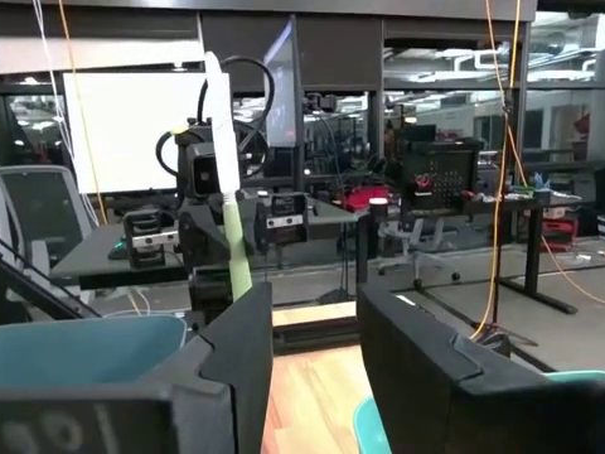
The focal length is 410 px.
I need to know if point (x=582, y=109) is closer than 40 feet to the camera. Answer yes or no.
yes
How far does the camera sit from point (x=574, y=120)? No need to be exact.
15 feet
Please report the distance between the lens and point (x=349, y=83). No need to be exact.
12 feet
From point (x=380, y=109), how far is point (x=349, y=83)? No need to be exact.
1 foot
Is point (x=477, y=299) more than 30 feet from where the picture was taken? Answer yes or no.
no
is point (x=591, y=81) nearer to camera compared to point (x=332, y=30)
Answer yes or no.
no
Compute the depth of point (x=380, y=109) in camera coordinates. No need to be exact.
12 feet
